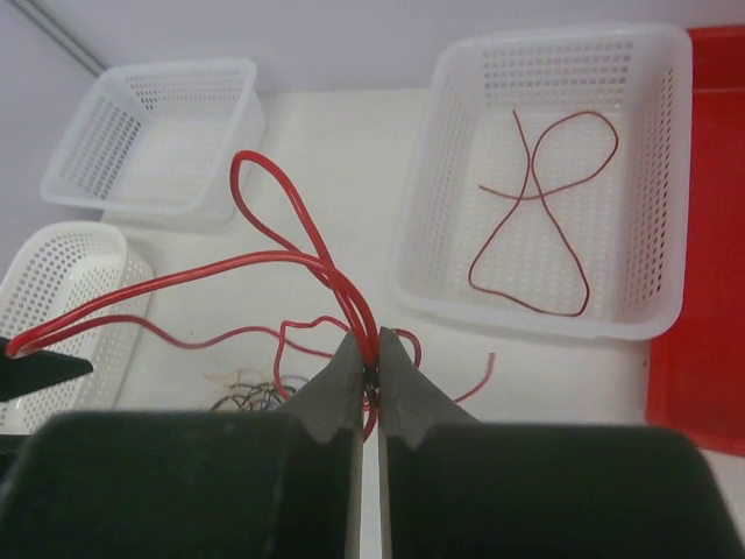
**Is the width of the white basket at <624, 220> shorter than 10 cm? Return a boolean.**
False

**Compared with the red tray at <696, 361>, is the white basket at <624, 220> down or up in the picture?**
Up

**right or left: to end up in the horizontal centre of the frame, which way does the red tray at <696, 361> move?**
Left

